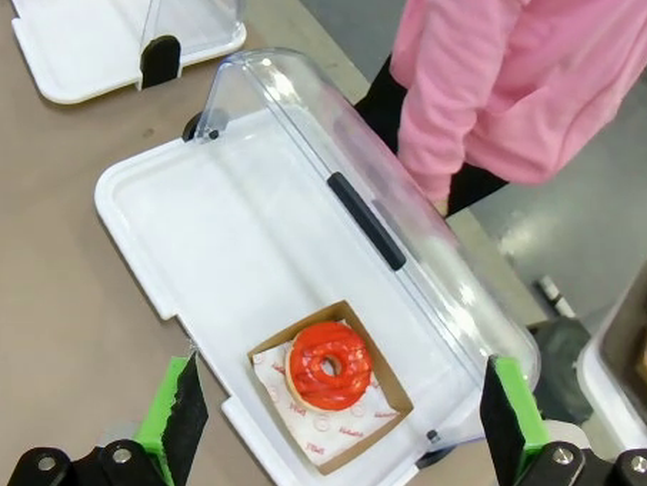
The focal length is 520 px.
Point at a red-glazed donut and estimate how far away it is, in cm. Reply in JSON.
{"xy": [329, 346], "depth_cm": 51.9}
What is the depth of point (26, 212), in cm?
49.8
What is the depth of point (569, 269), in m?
2.196
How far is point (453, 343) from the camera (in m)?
0.405
